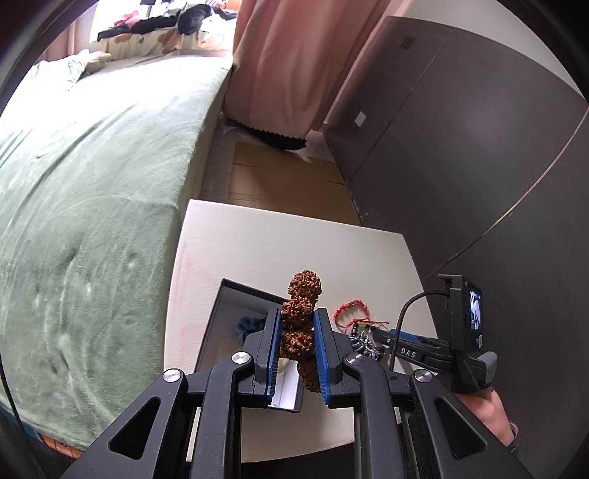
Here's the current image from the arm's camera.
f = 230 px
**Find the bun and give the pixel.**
Not in this picture.

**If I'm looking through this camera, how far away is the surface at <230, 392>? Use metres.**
0.060 m.

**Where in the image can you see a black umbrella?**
Black umbrella not visible.

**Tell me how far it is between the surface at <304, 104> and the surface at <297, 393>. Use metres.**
1.345 m.

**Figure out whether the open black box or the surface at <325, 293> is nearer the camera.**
The open black box.

